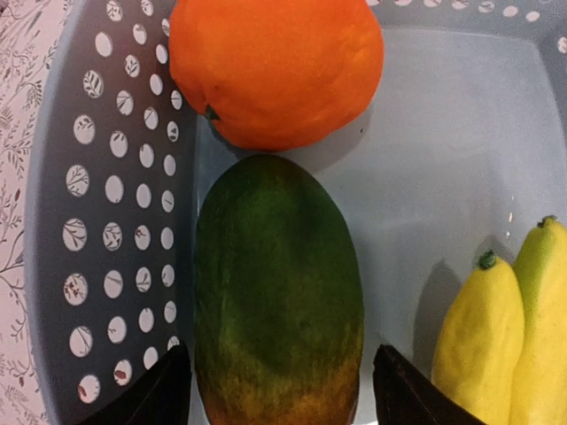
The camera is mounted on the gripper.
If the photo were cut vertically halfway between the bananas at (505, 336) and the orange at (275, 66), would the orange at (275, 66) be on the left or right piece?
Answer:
Left.
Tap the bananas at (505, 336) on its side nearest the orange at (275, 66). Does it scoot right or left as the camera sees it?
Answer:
Right.
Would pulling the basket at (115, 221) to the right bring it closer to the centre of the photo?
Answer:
Yes.
